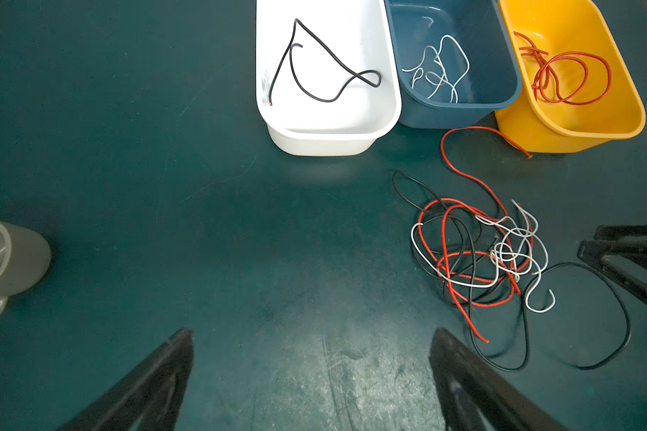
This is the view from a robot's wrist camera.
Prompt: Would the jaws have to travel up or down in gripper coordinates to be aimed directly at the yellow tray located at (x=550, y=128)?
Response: up

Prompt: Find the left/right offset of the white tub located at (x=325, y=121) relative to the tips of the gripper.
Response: right: 25 mm

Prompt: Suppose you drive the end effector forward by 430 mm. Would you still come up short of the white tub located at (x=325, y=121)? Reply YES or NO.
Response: NO

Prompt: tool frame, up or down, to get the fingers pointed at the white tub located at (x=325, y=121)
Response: up

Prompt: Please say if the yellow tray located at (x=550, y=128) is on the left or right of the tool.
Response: right

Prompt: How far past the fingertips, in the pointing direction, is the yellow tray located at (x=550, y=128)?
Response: 241 mm

